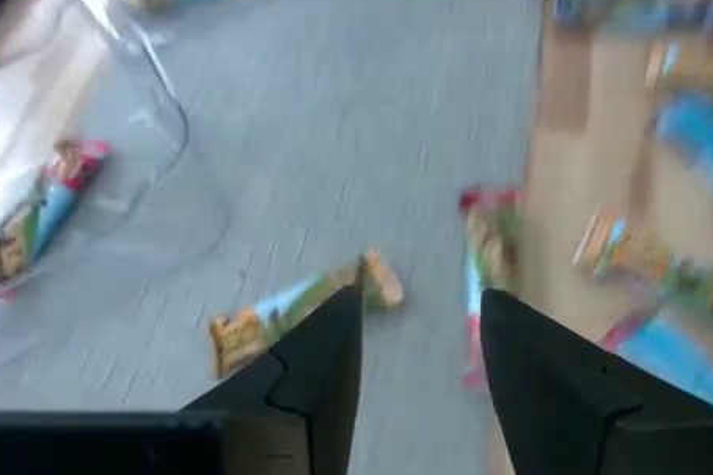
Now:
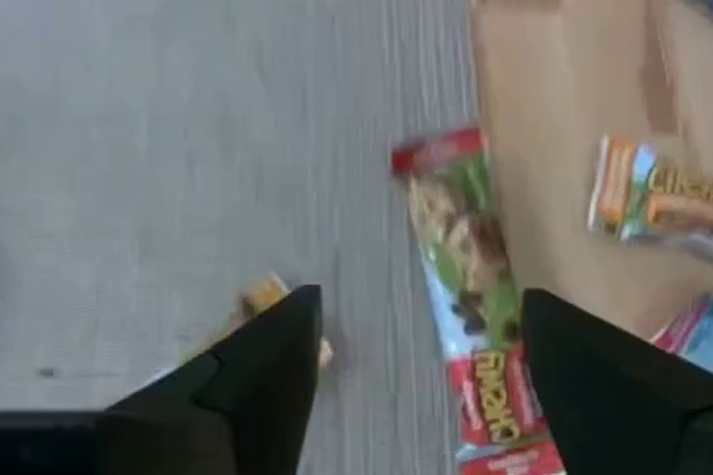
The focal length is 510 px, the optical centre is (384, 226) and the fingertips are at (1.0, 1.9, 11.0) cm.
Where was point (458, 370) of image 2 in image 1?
[473, 321]
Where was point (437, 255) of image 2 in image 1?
[475, 253]
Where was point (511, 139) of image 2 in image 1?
[536, 208]
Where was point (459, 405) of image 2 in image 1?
[470, 338]
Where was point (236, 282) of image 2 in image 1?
[358, 247]
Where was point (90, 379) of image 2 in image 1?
[264, 284]
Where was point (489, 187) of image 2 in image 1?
[515, 226]
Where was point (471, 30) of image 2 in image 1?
[527, 139]
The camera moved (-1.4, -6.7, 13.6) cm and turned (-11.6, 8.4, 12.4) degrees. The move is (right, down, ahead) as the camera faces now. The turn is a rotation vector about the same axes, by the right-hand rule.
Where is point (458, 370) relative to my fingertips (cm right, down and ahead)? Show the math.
Match in image 1: (473, 321)
Lens distortion: small
With the camera's turn undone = (473, 321) rotated by (11.6, -8.4, -12.4) degrees = (404, 204)
Shift in y = 204 - 370 = -166 px
Pixels from centre = 204 - 226 = -22 px
Depth = (focal length * move down - pixels from centre * move ahead) / shift = (510 * (-6.7) - (-22) * 13.6) / (-166) = (-3417 - (-299.2)) / (-166) = -3117.8 / (-166) = 18.8 cm
Right of the camera = (x - centre x) * depth / focal length = (458 - 384) * 18.8 / 510 = 2.7 cm
Down from the camera = (y - centre y) * depth / focal length = (370 - 226) * 18.8 / 510 = 5.3 cm
Offset = (right, down, depth) - fingertips = (2.7, 5.3, 18.8) - (1.0, 1.9, 11.0) = (1.7, 3.4, 7.8) cm
Between the fingers? no
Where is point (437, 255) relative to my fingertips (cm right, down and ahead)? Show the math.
Match in image 1: (475, 253)
Lens distortion: small
With the camera's turn undone = (475, 253) rotated by (11.6, -8.4, -12.4) degrees = (393, 138)
Shift in y = 138 - 255 = -117 px
Pixels from centre = 138 - 226 = -88 px
Depth = (focal length * move down - pixels from centre * move ahead) / shift = (510 * (-6.7) - (-88) * 13.6) / (-117) = (-3417 - (-1196.8)) / (-117) = -2220.2 / (-117) = 19.0 cm
Right of the camera = (x - centre x) * depth / focal length = (437 - 384) * 19.0 / 510 = 2.0 cm
Down from the camera = (y - centre y) * depth / focal length = (255 - 226) * 19.0 / 510 = 1.1 cm
Offset = (right, down, depth) - fingertips = (2.0, 1.1, 19.0) - (1.0, 1.9, 11.0) = (1.0, -0.8, 8.0) cm
Between the fingers? no
